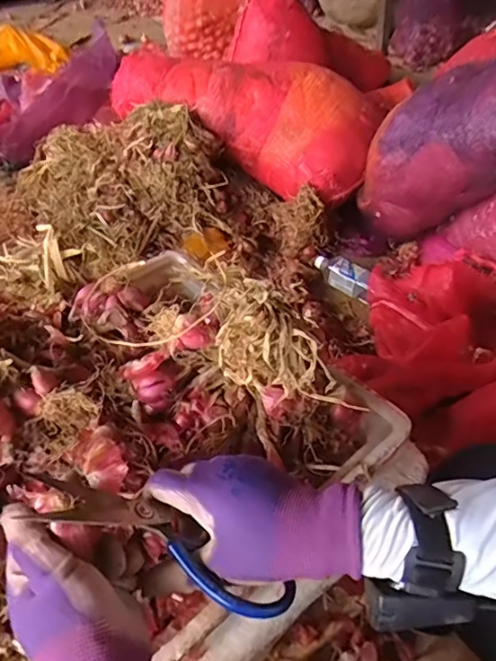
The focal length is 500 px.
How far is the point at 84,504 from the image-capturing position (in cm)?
32.4

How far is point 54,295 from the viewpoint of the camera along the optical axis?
0.567 meters

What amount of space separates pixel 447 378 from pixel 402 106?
0.627 m

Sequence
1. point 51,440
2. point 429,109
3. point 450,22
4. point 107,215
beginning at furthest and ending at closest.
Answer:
point 450,22, point 107,215, point 429,109, point 51,440

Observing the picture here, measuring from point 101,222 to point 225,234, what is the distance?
300 millimetres

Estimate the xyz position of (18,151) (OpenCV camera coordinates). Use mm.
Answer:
(-722, -564, 1588)

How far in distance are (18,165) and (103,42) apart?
1.935 feet

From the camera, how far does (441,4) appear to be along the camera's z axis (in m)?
2.028

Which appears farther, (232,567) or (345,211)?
(345,211)

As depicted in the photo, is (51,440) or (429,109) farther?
(429,109)

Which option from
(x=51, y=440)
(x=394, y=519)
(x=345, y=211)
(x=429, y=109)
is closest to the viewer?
(x=394, y=519)

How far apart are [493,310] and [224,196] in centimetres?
69.7

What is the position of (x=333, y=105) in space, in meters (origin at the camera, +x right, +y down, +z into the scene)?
(0.214, -0.561, 1.259)

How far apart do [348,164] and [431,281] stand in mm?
394

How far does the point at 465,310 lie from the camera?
40.94 inches

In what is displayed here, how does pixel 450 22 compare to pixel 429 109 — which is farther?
pixel 450 22

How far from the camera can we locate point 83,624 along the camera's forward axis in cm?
28.1

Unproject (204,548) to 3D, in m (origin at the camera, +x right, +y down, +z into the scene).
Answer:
(-0.029, 0.146, 0.339)

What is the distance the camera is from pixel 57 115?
67.87 inches

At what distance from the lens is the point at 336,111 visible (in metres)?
1.255

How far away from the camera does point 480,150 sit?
1.048 m

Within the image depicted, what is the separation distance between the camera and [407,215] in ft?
4.192

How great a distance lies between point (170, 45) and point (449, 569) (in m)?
2.329
